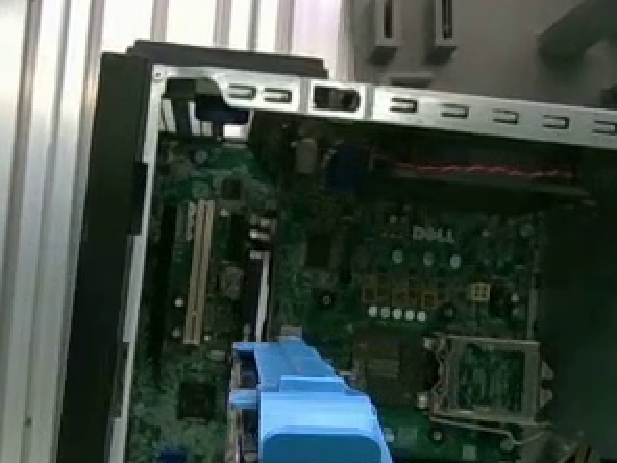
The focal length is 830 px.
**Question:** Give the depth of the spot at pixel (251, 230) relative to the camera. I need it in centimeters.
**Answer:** Somewhere near 49 cm.

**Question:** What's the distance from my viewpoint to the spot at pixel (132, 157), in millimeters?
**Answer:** About 341 mm.

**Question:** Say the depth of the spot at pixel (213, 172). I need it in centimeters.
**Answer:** Looks like 50 cm.

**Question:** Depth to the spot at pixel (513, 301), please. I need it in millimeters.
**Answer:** Around 509 mm.

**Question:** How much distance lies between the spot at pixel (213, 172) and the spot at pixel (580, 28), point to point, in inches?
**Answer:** Estimated: 9 in.

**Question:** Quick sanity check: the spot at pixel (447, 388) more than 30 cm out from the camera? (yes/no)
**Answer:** Yes

